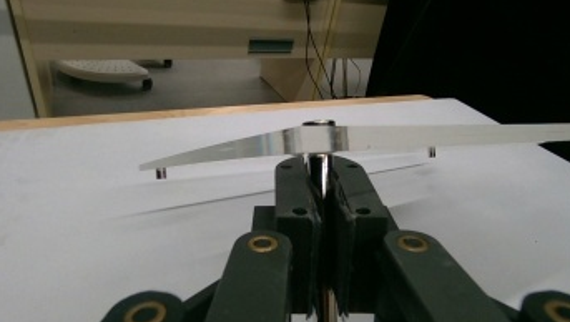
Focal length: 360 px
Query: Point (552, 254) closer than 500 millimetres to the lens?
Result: Yes
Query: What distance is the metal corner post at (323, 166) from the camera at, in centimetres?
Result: 9.9 centimetres
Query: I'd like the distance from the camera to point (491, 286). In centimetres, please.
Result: 29.2 centimetres
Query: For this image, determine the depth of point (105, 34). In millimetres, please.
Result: 1237 millimetres
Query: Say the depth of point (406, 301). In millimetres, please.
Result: 62 millimetres
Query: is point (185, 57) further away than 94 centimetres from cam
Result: Yes
